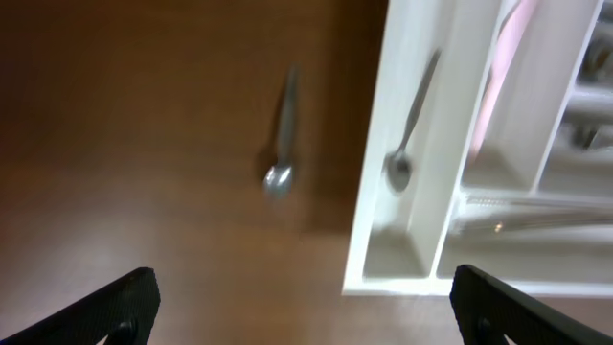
### to reach the metal utensil handle at x=288, y=108 do the jaws go right? (yes/no)
No.

### Compared with the jaws, is the spoon at x=398, y=162 on the left or the right?
Right.

### Project the fingertip-to-spoon at x=398, y=162 vector onto the approach axis: how long is it (cm)? A rough figure will do. Spell it out.
Twenty-three centimetres.

### how far in front of the tool tip is the metal utensil handle at x=288, y=108, along the approach
(Unit: cm) A rough figure will do. Spell it out.
Twenty-three centimetres.

